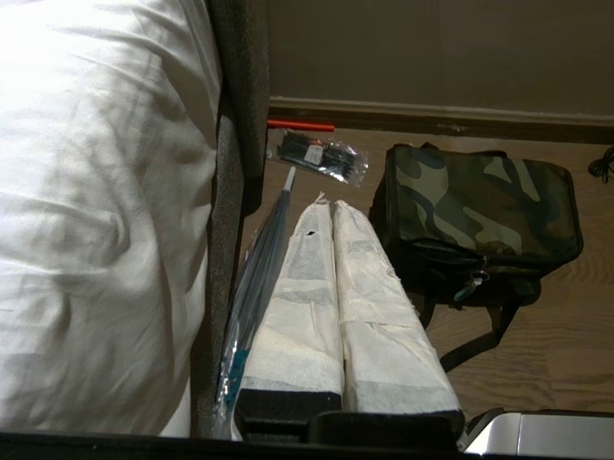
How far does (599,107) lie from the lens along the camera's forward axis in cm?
92.0

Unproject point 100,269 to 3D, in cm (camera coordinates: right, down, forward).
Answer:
(-12.4, 2.4, 24.1)

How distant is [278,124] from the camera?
985mm

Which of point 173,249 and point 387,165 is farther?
point 387,165

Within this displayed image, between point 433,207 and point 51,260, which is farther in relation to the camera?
point 433,207

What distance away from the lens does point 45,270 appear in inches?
8.22

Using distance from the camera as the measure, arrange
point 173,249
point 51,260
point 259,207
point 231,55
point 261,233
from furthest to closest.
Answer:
point 259,207 → point 261,233 → point 231,55 → point 173,249 → point 51,260

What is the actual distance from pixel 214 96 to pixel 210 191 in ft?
0.40

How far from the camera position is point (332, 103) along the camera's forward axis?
946 millimetres

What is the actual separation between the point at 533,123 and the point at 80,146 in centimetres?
98.4

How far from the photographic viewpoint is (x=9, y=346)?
0.612 ft

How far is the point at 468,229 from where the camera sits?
26.75 inches

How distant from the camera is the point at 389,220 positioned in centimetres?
68.2

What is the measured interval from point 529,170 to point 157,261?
26.36 inches

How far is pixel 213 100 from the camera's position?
50.7cm

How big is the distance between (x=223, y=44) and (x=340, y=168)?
47.2cm

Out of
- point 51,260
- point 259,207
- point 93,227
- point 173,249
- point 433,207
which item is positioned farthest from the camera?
point 259,207

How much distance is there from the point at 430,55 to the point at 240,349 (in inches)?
26.17

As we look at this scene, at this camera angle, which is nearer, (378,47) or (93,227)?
(93,227)

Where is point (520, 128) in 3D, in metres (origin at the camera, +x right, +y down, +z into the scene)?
(0.492, -0.235, 0.969)

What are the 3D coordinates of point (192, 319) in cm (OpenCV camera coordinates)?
(-11.1, 8.6, 39.1)

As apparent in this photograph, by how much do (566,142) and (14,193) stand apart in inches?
43.70

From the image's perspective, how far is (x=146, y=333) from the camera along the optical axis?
279 mm
